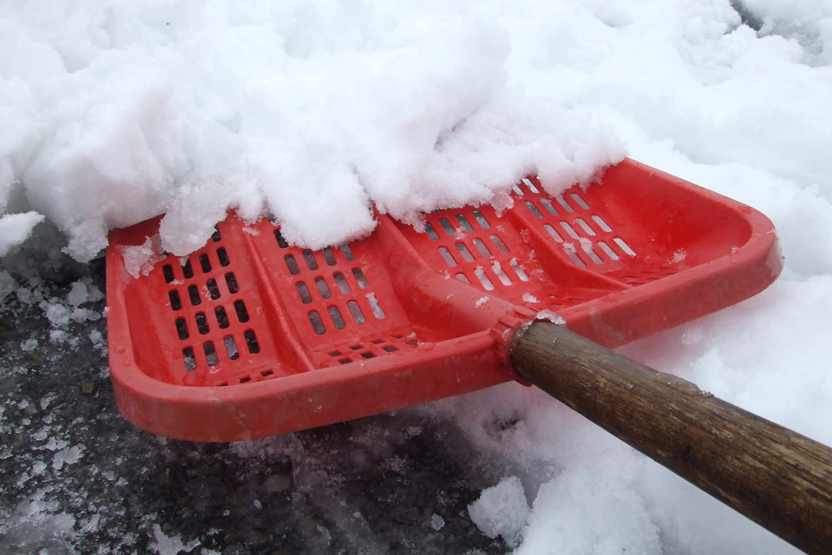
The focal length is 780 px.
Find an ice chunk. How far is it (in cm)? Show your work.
Location: (502, 510)
Opposite edges: (493, 538), (512, 476)
Apparent size = sqrt((512 - 493)^2 + (538 - 476)^2) = 65 px
Real size: about 4.0 cm
Depth = focal length * real size / apparent size = 780 * 4.0 / 65 = 48.0 cm
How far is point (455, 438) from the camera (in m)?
0.521
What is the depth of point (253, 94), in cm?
68.2
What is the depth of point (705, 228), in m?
0.596
